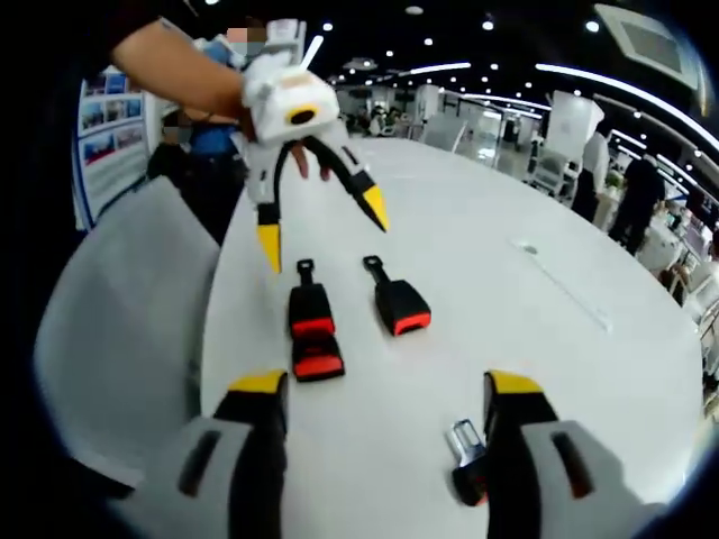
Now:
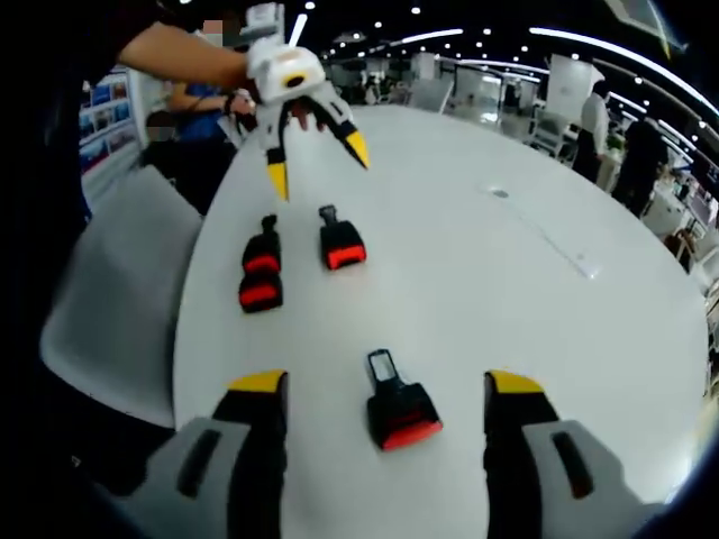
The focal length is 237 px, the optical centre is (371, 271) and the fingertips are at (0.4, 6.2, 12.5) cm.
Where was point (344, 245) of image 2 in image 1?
[411, 312]
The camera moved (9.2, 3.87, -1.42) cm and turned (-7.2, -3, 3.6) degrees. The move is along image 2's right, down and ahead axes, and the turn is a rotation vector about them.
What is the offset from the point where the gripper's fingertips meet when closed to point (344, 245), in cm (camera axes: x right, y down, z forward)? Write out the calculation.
Same point in image 1: (411, 312)
Lens distortion: small
Corrected for the turn = (411, 312) rotated by (7.2, 3, -3.6) degrees = (425, 279)
Shift in x = 425 − 344 = 81 px
Pixels from centre = 425 − 371 = 54 px
Depth = (focal length × move right − pixels from centre × move ahead) / shift = (237 × 9.2 − 54 × (-1.42)) / 81 = (2180.4 − (-76.68)) / 81 = 2257.08 / 81 = 27.9 cm
Right of the camera = (x − centre x) × depth / focal length = (344 − 371) × 27.9 / 237 = -3.2 cm
Down from the camera = (y − centre y) × depth / focal length = (245 − 271) × 27.9 / 237 = -3.1 cm
Offset = (right, down, depth) − fingertips = (-3.2, -3.1, 27.9) − (0.4, 6.2, 12.5) = (-3.6, -9.3, 15.4) cm
If I closed now, would that point be between the fingertips? no
